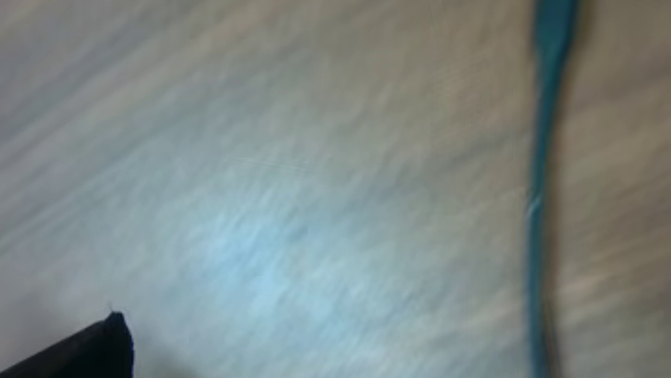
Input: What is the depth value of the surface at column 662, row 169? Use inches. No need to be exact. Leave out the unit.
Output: 6
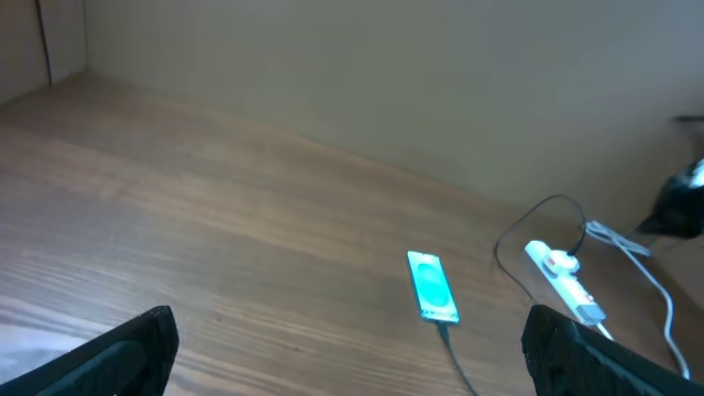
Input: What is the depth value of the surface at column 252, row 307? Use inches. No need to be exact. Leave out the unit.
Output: 19
